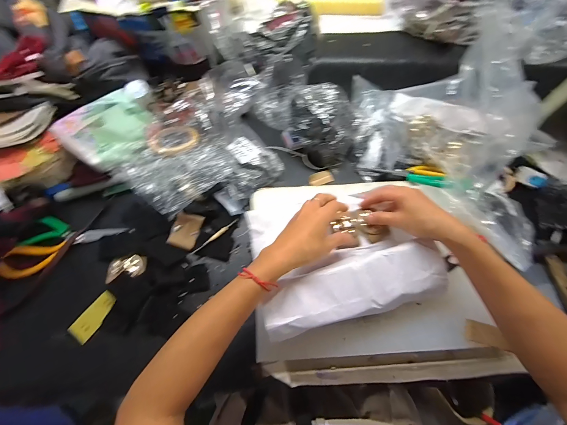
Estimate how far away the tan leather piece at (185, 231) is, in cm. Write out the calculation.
Endpoints: (193, 214), (181, 248)
Actual size ≈ 6.3 cm
Apparent size = sqrt((193 - 181)^2 + (248 - 214)^2) = 36 px
Focal length ≈ 250 px
Distance = focal length * actual size / apparent size = 250 * 6.3 / 36 = 43.8 cm
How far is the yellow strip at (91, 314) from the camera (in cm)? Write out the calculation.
Endpoints: (113, 295), (74, 338)
Actual size ≈ 8.8 cm
Apparent size = sqrt((113 - 74)^2 + (338 - 295)^2) = 58 px
Distance = focal length * actual size / apparent size = 250 * 8.8 / 58 = 37.9 cm
